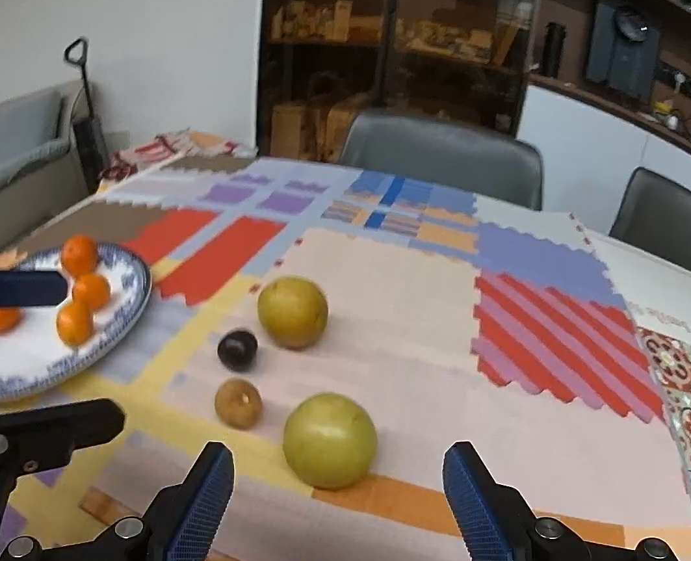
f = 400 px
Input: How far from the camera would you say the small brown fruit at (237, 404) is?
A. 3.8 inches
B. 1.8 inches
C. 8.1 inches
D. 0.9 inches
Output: C
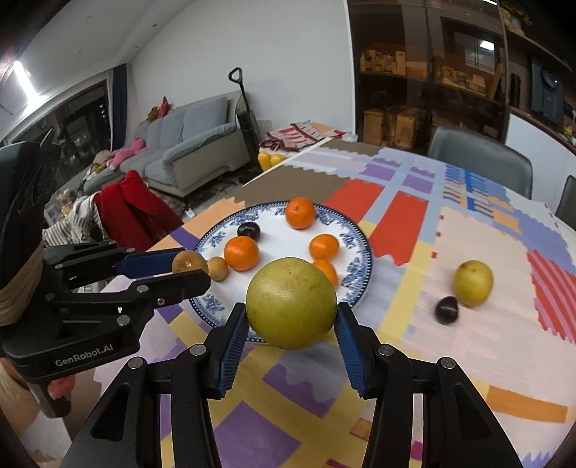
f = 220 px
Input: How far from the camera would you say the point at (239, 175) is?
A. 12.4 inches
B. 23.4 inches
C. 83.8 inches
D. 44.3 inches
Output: C
